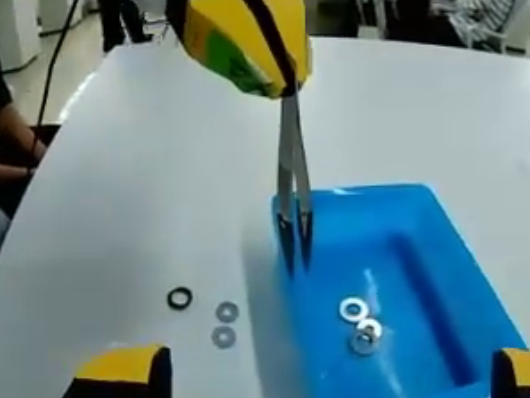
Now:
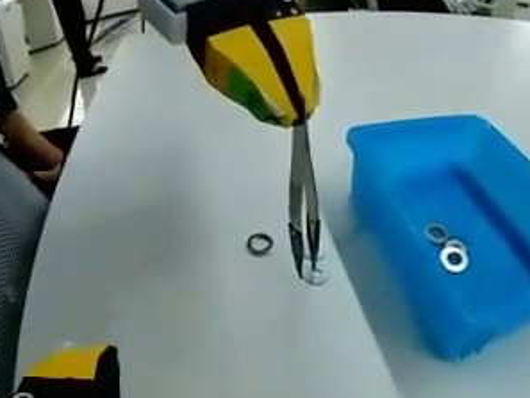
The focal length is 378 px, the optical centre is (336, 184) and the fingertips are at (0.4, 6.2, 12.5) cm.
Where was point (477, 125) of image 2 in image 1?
[421, 196]
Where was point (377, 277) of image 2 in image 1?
[281, 349]
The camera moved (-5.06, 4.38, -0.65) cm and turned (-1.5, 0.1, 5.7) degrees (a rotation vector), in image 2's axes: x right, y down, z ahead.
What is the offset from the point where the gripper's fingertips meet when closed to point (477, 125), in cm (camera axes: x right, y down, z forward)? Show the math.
In image 1: (421, 196)
Lens distortion: too large to triangulate
Depth by eye ~ 29.4 cm
Right of the camera ~ 11.7 cm
Down from the camera ~ -4.8 cm
From the fingertips = (right, down, depth) - fingertips = (11.7, -4.8, 29.4) - (0.4, 6.2, 12.5) = (11.3, -11.0, 16.9) cm
Would closing now pinch that exact spot? no
